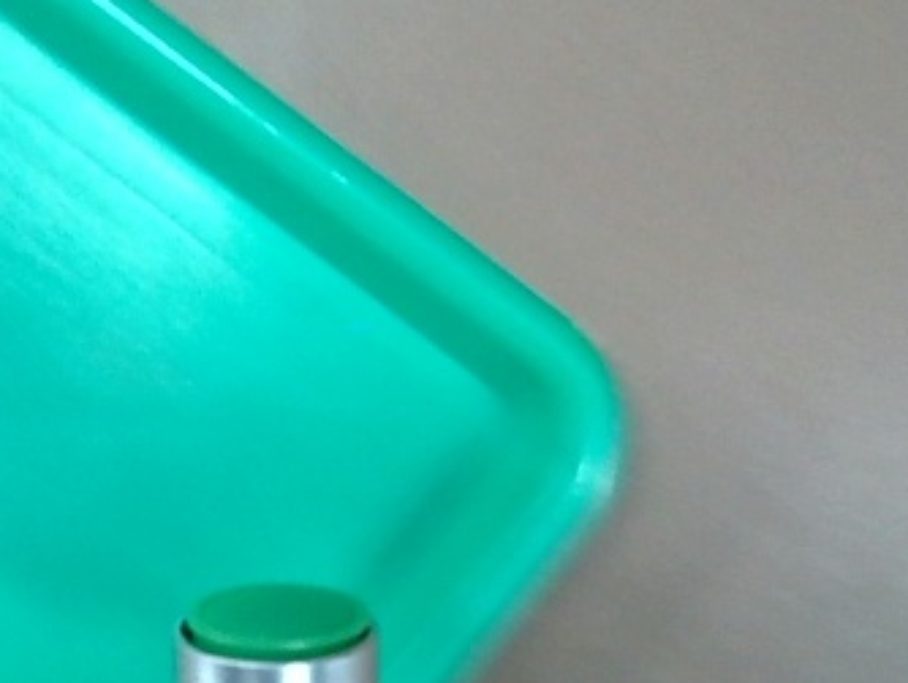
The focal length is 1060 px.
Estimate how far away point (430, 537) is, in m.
0.25
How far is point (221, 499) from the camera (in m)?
0.25
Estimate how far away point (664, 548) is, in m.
0.25
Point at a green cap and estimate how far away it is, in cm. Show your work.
Position in the image: (259, 621)
Edge pixels: (186, 623), (371, 623)
Size in pixels = 371 - 186 = 185 px
True size ~ 2.3 cm
Depth = focal length * true size / size in pixels = 1060 * 2.3 / 185 = 13.2 cm
